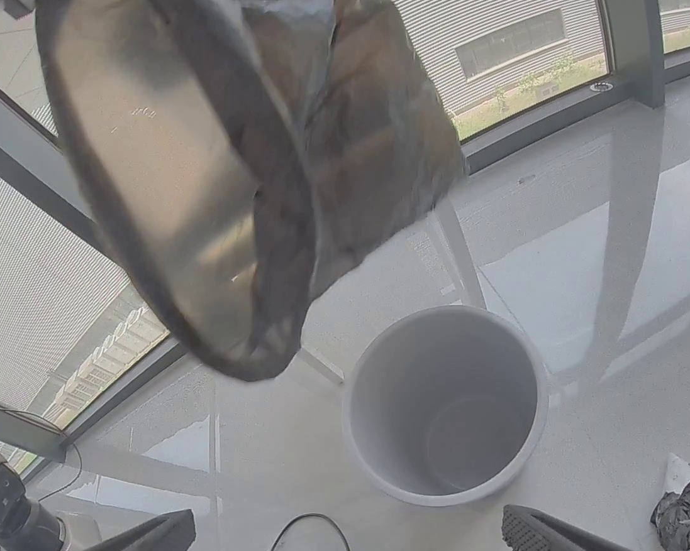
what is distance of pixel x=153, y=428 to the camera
Approx. 0.943 m.

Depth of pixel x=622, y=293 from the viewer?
Approx. 0.493 m.

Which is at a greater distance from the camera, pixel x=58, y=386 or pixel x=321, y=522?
Pixel x=58, y=386.

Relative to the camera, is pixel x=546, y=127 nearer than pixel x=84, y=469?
Yes.

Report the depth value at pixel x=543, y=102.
Approx. 0.874 m.

